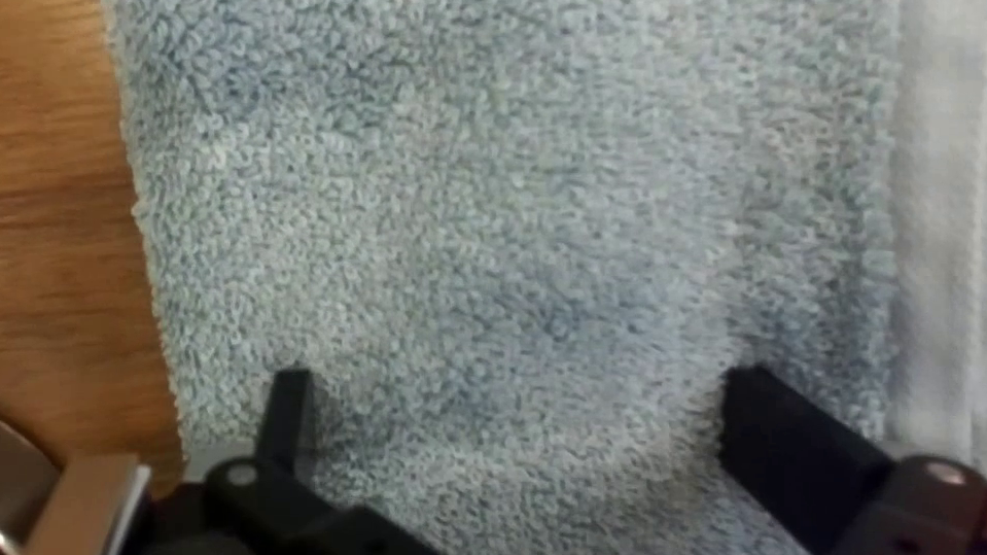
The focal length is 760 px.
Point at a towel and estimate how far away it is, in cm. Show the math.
Location: (509, 152)
Edges: (148, 259), (895, 259)
Span in pixels = 895 - 148 = 747 px
Physical span ≈ 15.6 cm
Distance from the camera = focal length · physical span / span in pixels = 760 · 15.6 / 747 = 15.9 cm
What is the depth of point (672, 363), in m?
0.160
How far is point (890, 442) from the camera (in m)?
0.157
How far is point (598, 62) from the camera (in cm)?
14.9
